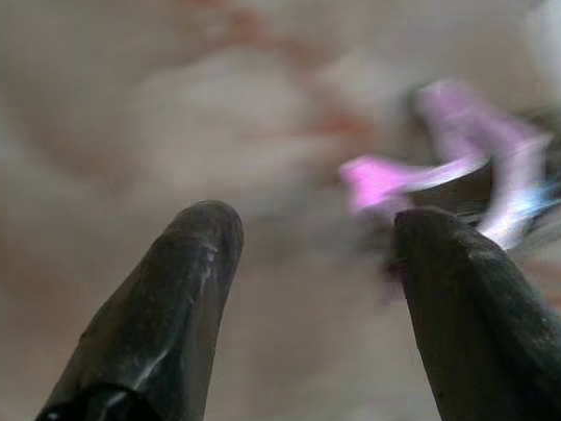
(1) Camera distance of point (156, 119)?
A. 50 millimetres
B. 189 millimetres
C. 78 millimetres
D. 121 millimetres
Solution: D
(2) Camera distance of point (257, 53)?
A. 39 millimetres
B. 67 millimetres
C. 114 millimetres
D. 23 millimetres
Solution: C
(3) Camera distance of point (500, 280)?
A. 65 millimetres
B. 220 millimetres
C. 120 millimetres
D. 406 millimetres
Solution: A
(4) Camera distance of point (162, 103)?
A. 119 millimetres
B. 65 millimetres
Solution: A
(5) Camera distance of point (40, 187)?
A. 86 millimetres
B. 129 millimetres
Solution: B
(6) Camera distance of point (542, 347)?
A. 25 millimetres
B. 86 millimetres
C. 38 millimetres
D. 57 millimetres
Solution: D
